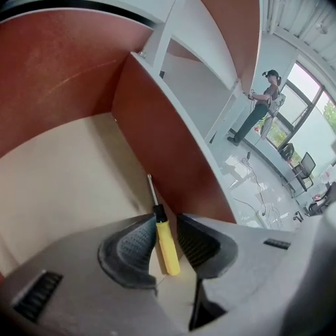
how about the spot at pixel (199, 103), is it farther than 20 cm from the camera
Yes.
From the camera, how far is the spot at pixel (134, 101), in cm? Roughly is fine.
About 9 cm.
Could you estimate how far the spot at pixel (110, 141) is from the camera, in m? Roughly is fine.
That's 0.11 m.
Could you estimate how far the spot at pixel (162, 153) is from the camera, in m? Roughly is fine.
About 0.10 m from the camera.
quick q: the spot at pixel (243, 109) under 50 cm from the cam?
No.
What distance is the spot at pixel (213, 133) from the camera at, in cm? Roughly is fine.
Looks like 84 cm.
